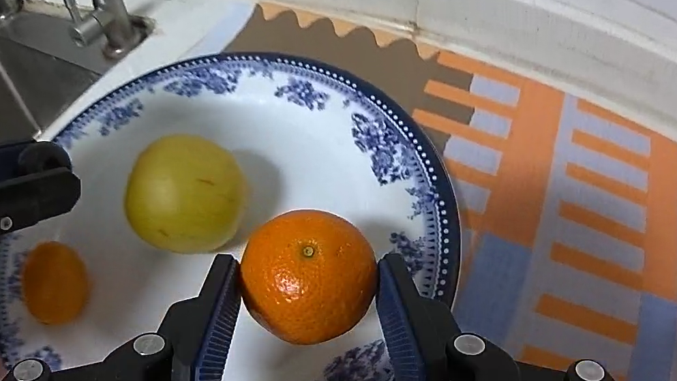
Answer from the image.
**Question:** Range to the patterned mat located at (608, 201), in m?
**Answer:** 0.167 m

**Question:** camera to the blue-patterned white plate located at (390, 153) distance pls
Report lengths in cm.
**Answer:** 18.6 cm

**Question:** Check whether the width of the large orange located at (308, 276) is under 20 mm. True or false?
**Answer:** false

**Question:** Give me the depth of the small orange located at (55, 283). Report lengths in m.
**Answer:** 0.140 m

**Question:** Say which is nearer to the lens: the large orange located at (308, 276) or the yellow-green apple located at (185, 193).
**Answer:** the large orange

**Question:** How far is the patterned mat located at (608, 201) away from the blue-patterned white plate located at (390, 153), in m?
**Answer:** 0.115 m

